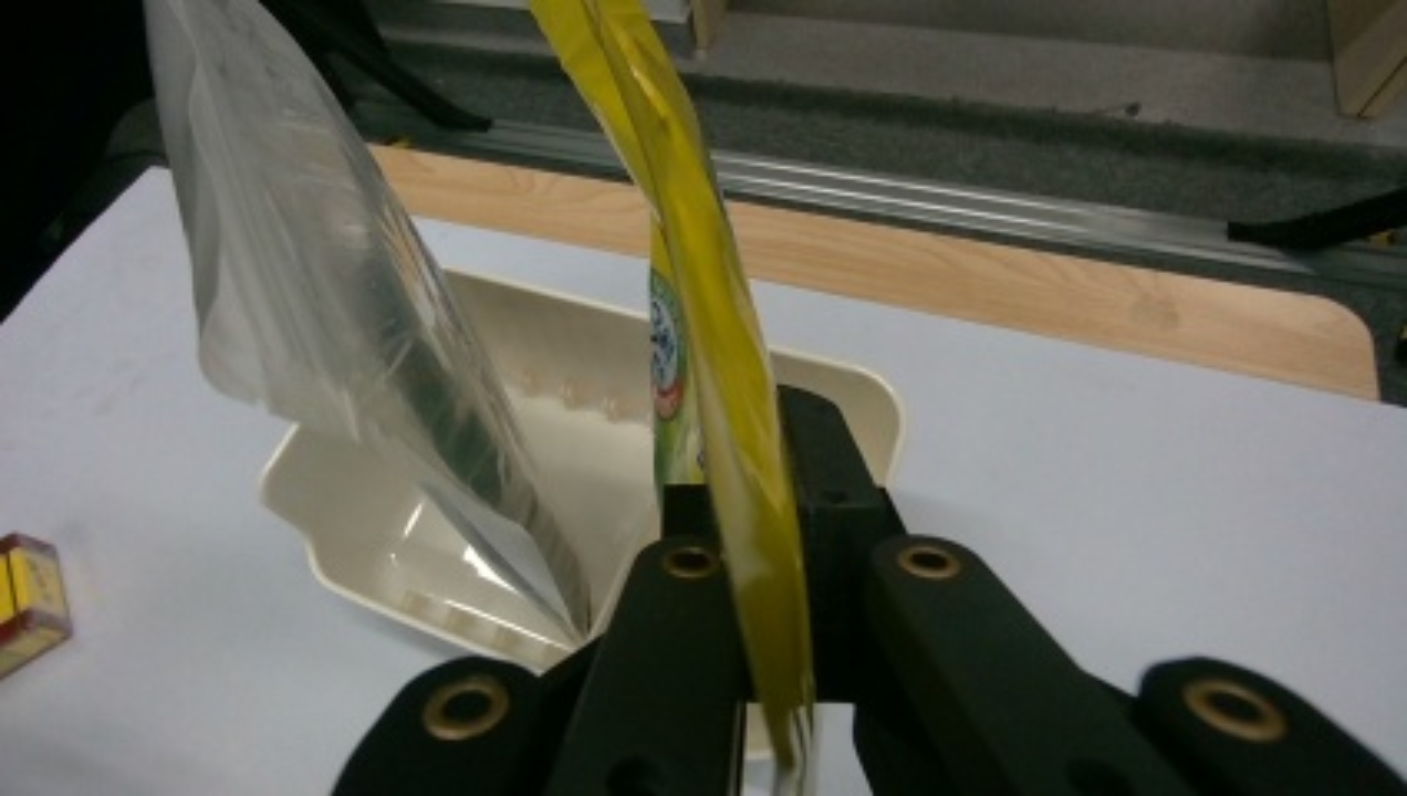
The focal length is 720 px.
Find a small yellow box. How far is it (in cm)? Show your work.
Pixel: (38, 625)
Edges: (36, 538), (36, 655)
Size in pixels = 655 - 538 = 117 px
Actual size: about 6.0 cm
Depth = focal length * actual size / size in pixels = 720 * 6.0 / 117 = 36.9 cm
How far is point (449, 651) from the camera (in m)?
0.331
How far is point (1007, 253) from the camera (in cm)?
42.7
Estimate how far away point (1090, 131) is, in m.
1.254
